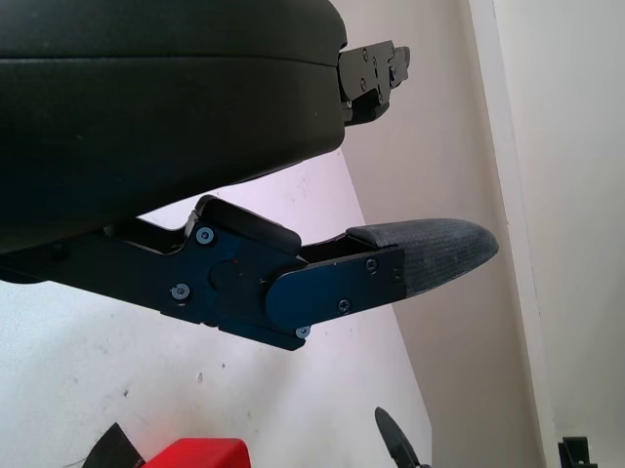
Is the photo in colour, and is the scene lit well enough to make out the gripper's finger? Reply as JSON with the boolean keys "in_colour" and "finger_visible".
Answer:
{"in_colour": true, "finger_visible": true}
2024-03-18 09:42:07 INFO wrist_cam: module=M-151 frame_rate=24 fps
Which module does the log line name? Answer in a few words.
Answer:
M-151
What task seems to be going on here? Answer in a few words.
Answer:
Unclear; perhaps reaching over a table
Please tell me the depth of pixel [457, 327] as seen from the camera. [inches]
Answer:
27.0 inches
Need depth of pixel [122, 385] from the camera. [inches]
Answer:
7.0 inches
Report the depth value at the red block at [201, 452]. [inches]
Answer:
7.0 inches
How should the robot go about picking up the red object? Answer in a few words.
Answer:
Bring it fully into view, then grip gently
